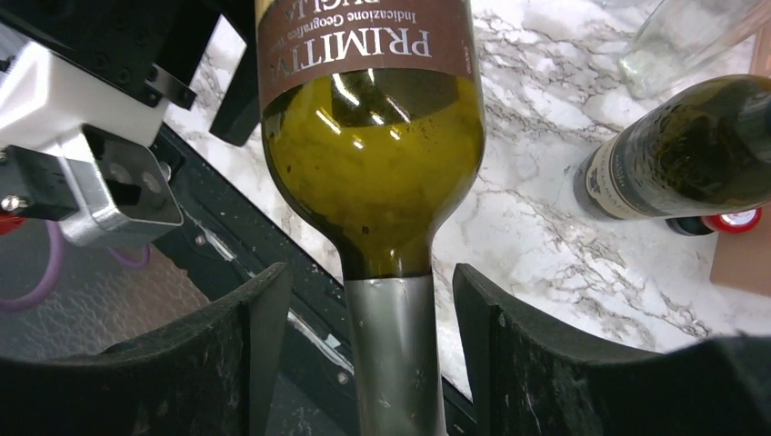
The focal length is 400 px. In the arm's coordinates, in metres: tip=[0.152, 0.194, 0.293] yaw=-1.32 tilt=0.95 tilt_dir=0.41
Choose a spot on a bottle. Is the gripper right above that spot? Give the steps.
Bottle: pixel (684, 167)
Where the gripper would land: (373, 270)
Gap right in the image: about 0.146 m
Gap up in the image: about 0.049 m
Image right, in the arm's axes = (cos(yaw), sin(yaw)) = (cos(-1.32), sin(-1.32)) = (0.248, -0.969)
Image up, in the arm's axes = (-sin(yaw), cos(yaw)) = (0.969, 0.248)
Move = gap right * image right + gap up * image up = 0.146 * (0.248, -0.969) + 0.049 * (0.969, 0.248) = (0.084, -0.129) m
New position = tip + move = (0.152, 0.194) + (0.084, -0.129) = (0.236, 0.065) m
Length of the move = sqrt(0.084^2 + (-0.129)^2) = 0.154 m
Lined up (within 0.02 m)? 0.154 >= 0.02, so no
